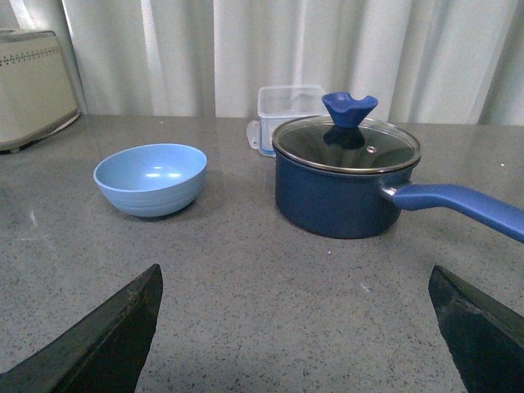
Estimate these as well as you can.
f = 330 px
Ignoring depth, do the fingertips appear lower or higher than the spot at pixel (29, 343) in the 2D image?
The fingertips are higher in the 2D image.
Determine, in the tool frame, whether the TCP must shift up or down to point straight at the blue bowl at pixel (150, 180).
Move down.
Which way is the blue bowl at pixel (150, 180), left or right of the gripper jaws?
Pretty sure it's left.
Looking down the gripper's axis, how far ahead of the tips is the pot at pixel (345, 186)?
210 millimeters along the approach axis.
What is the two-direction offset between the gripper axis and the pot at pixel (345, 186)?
Go 73 millimeters to the right and 79 millimeters down.
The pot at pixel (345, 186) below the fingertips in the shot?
No.
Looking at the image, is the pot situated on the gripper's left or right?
Going by the photo, right.
